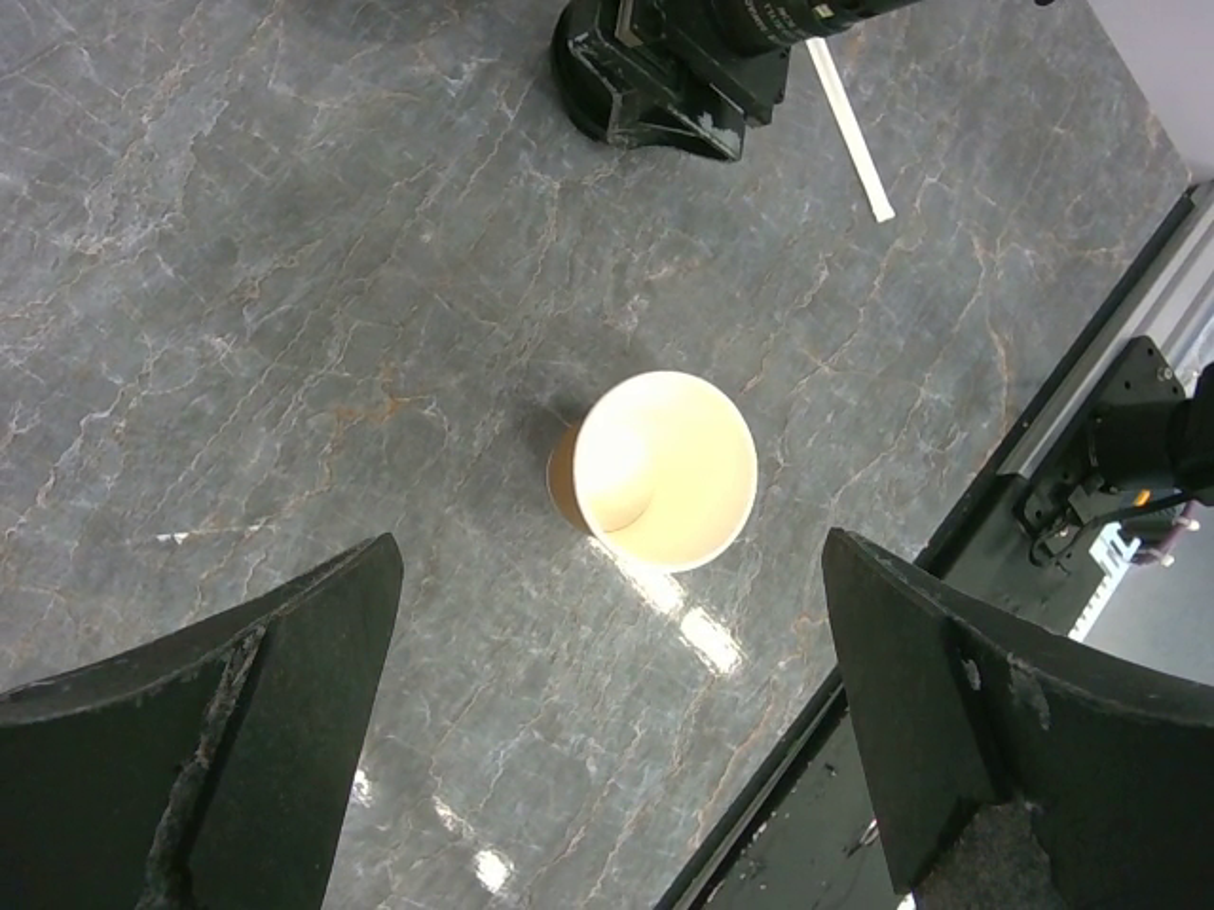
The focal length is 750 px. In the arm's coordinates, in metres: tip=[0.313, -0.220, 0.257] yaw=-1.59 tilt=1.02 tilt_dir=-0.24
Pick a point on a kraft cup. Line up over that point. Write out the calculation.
Kraft cup: at (655, 474)
Going straight down, the gripper lands at: (450, 539)
Gap right in the image ~ 0.111 m
Gap up in the image ~ 0.035 m
Image right, in the arm's axes = (cos(yaw), sin(yaw)) = (cos(-1.59), sin(-1.59)) = (-0.019, -1.000)
Image up, in the arm's axes = (-sin(yaw), cos(yaw)) = (1.000, -0.019)
Move = gap right * image right + gap up * image up = 0.111 * (-0.019, -1.000) + 0.035 * (1.000, -0.019) = (0.033, -0.112) m
Goal = tip + move = (0.313, -0.220) + (0.033, -0.112) = (0.346, -0.332) m
Distance to move = sqrt(0.033**2 + (-0.112)**2) = 0.117 m
Lined up before the move (within 0.02 m)? 0.117 >= 0.02, so no
